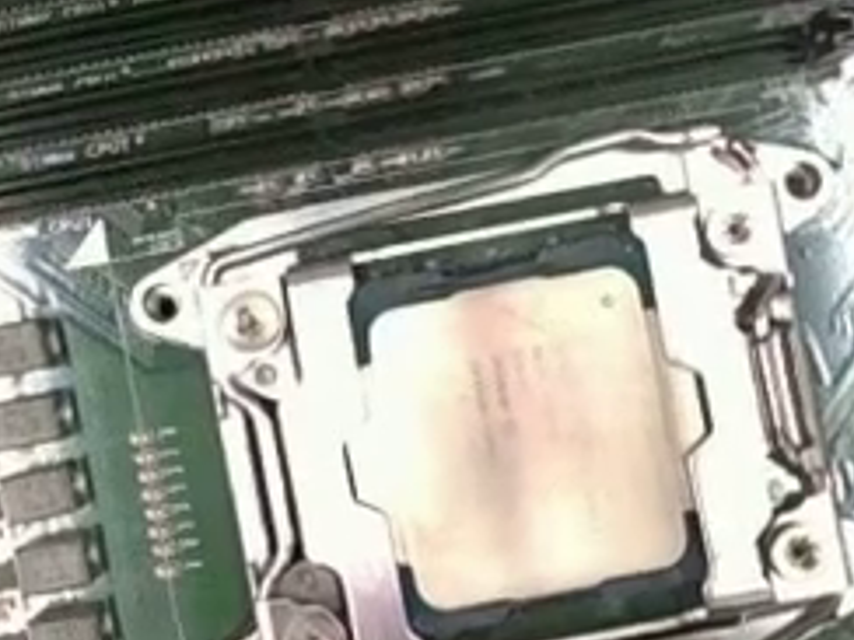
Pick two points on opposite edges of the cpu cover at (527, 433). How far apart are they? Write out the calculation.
Actual span ≈ 8.2 cm
Endpoints: (232, 492), (805, 378)
Apparent span = √((805 - 232)² + (492 - 378)²) = 584 px
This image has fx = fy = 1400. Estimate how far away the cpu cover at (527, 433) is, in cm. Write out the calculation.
Distance = focal length × actual span / apparent span = 1400 × 8.2 / 584 = 19.7 cm
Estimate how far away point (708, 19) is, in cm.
20.0
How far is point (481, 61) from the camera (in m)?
0.20
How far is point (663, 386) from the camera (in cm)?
19.4
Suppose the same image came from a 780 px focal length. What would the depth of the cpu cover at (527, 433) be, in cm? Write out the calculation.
Distance = focal length × actual span / apparent span = 780 × 8.2 / 584 = 11.0 cm
